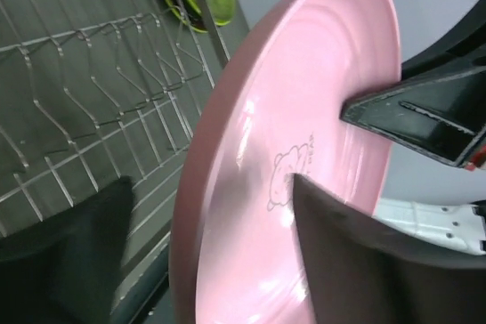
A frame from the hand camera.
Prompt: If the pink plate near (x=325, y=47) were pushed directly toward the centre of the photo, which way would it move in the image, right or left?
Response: Left.

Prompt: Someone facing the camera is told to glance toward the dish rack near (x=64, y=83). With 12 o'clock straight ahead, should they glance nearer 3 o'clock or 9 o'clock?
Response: 3 o'clock.

